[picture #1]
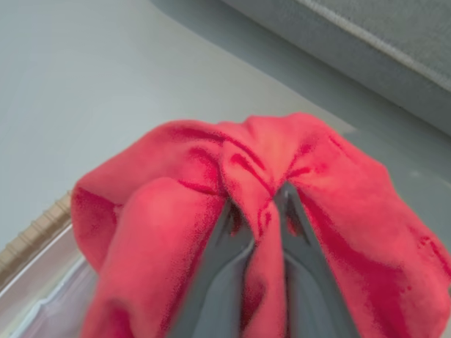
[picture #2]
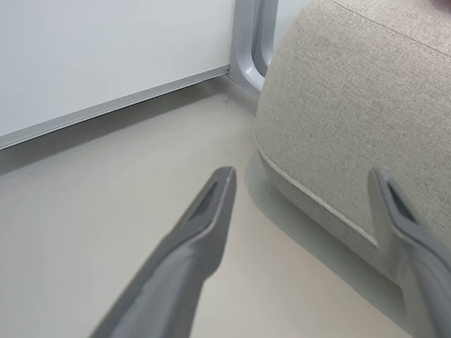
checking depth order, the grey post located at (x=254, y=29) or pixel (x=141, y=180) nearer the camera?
Pixel (x=141, y=180).
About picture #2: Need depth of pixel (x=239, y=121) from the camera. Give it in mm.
Approximately 677 millimetres.
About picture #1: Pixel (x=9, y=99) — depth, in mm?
Approximately 357 millimetres.
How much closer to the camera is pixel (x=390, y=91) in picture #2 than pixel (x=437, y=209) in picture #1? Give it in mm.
88 millimetres.
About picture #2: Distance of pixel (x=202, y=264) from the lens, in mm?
Approximately 80 millimetres.
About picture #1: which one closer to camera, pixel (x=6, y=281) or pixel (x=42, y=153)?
Pixel (x=6, y=281).
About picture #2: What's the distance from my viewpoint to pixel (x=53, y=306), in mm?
Approximately 411 millimetres.
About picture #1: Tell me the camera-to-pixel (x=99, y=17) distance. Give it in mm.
Approximately 411 millimetres.
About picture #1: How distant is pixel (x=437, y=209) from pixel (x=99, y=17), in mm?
Approximately 432 millimetres.
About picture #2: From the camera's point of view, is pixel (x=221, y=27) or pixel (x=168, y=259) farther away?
Pixel (x=221, y=27).
